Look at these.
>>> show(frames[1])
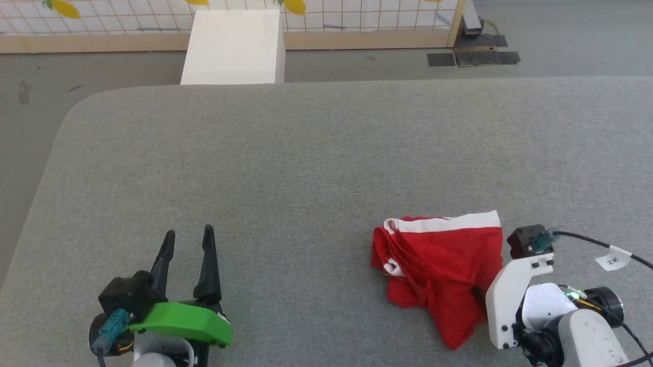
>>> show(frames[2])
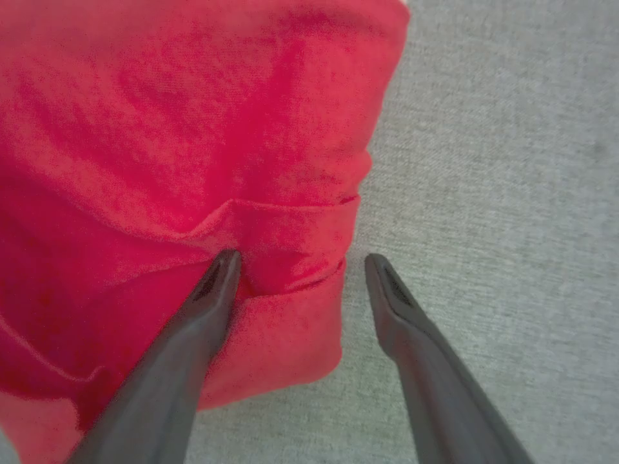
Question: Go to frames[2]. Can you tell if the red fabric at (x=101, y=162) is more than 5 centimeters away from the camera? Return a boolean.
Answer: true

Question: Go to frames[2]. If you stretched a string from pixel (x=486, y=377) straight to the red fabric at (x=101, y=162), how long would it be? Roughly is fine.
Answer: roughly 15 centimeters

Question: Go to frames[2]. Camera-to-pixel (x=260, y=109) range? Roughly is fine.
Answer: roughly 11 centimeters

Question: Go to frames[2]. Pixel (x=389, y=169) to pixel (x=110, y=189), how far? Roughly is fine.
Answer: roughly 10 centimeters

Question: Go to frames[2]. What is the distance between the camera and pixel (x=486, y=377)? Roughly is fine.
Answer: roughly 11 centimeters

